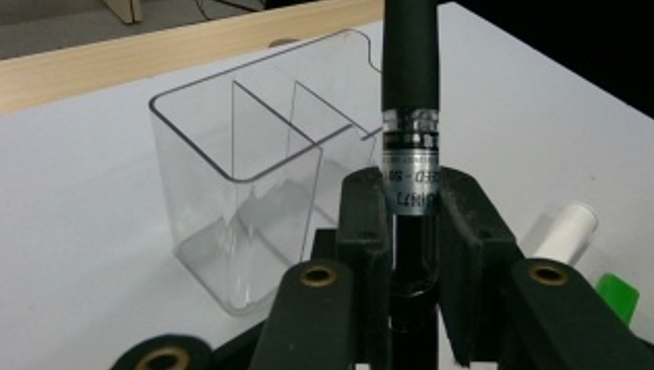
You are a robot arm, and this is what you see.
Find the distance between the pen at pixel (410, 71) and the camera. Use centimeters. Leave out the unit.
9.9
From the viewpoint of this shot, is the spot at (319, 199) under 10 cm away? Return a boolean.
False
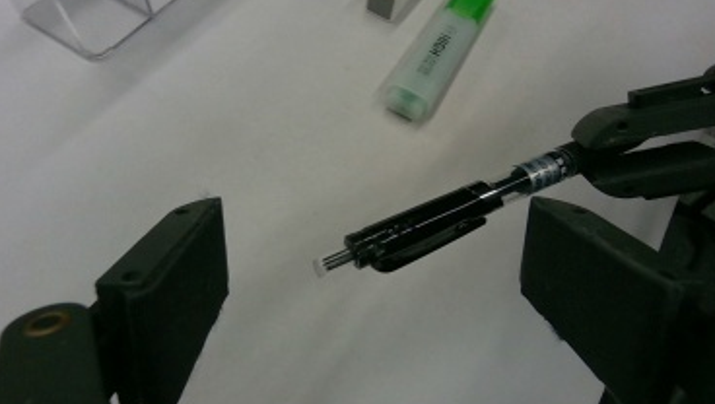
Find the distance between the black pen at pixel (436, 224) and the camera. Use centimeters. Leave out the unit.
12.9
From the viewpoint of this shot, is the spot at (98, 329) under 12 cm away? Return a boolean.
True
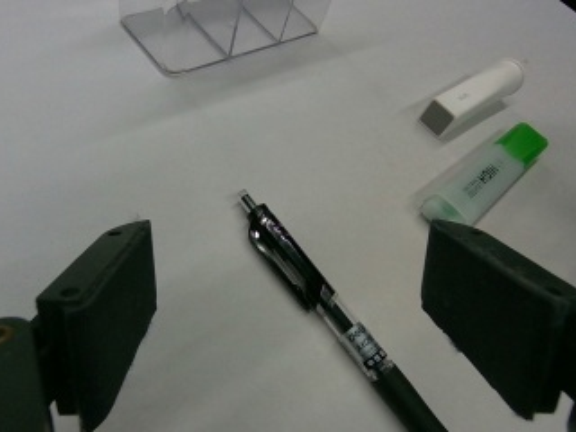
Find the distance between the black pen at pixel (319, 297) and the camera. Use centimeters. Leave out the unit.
16.4
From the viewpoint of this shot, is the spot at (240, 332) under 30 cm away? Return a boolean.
True
